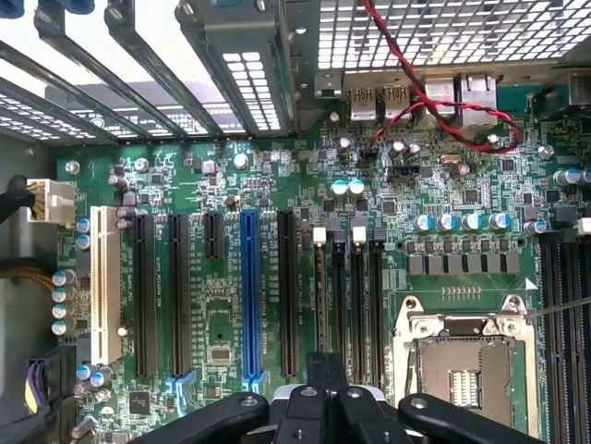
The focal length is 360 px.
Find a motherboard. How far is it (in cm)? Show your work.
Position in the image: (247, 256)
Endpoints: (59, 265), (567, 264)
Size in pixels = sqrt((567 - 59)^2 + (265 - 264)^2) = 508 px
True size: about 28.8 cm
Distance = focal length * true size / size in pixels = 360 * 28.8 / 508 = 20.4 cm
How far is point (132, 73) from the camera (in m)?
0.129
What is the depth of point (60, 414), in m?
0.195
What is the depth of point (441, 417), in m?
0.084
